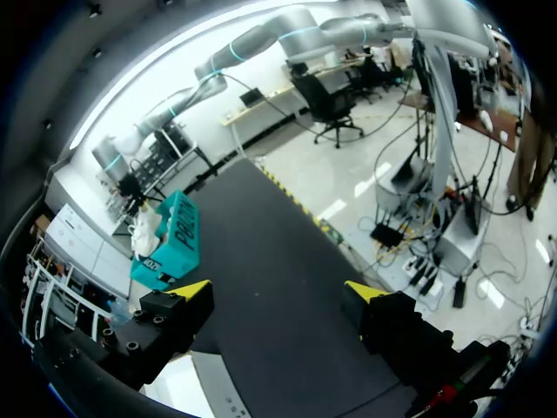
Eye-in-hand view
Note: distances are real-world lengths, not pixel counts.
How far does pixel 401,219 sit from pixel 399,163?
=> Approximately 381 mm.
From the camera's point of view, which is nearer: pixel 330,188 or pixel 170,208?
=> Pixel 170,208 is closer to the camera.
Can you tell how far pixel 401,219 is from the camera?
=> Estimated at 995 mm.
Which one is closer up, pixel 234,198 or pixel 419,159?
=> That's pixel 234,198.
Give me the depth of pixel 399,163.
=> Estimated at 1025 mm.
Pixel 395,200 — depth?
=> 940 mm, roughly.
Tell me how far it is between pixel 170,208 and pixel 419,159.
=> Just about 1588 mm.
